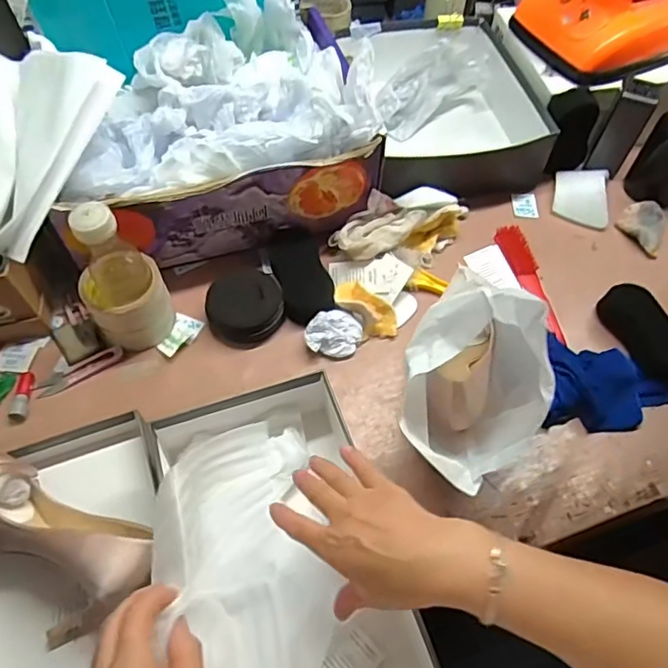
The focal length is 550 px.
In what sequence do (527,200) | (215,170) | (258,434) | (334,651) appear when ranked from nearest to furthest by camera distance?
(334,651)
(258,434)
(215,170)
(527,200)

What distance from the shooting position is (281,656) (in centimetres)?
39.6

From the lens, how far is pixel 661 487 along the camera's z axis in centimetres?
57.6

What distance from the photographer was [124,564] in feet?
1.503

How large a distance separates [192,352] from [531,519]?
41.7cm

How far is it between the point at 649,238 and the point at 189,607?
70.4 cm

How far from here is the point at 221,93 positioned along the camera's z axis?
64.6 centimetres

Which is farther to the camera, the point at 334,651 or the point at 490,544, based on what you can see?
the point at 334,651

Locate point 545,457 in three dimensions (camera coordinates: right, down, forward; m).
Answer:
(0.229, 0.134, 0.594)

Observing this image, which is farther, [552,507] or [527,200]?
[527,200]

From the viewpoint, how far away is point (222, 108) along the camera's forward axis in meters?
0.651

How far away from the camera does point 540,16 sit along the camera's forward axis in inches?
30.68

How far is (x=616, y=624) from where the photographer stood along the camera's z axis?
0.329 m

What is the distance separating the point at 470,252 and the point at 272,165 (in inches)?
11.72

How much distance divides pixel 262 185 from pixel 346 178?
0.352ft

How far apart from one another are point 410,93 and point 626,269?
39.9cm

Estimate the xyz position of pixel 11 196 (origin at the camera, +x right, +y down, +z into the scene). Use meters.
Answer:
(-0.352, -0.150, 0.598)

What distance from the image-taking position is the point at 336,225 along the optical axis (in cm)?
72.3

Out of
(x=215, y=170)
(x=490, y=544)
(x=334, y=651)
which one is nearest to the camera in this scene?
(x=490, y=544)

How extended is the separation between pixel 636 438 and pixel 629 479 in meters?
0.050

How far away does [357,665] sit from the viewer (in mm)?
481

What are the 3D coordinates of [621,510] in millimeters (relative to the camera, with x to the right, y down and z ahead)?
(296, 182, 564)

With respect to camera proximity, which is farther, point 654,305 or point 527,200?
point 527,200
